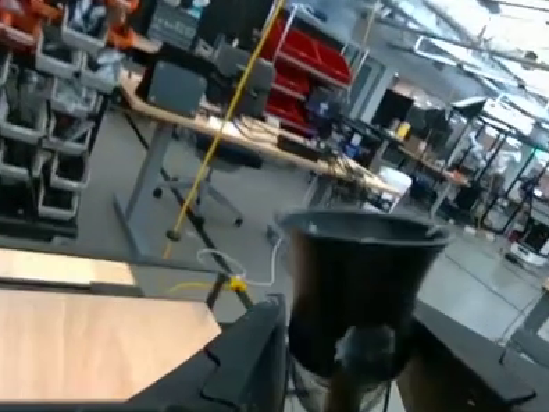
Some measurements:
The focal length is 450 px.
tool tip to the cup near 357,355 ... 26 millimeters
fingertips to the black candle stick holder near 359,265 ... 31 millimeters
